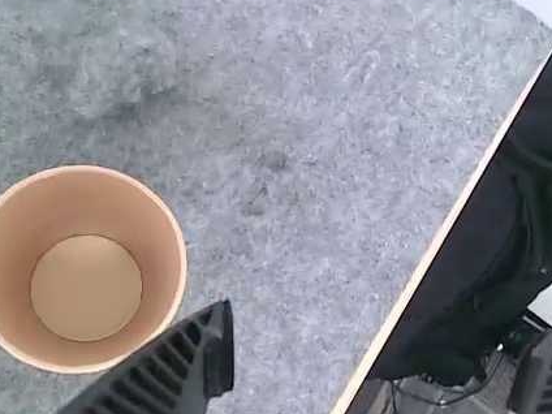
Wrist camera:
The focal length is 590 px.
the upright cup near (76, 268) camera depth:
288 mm
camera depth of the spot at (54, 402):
277 mm
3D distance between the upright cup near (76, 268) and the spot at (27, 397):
64 mm
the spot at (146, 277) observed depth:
281 mm
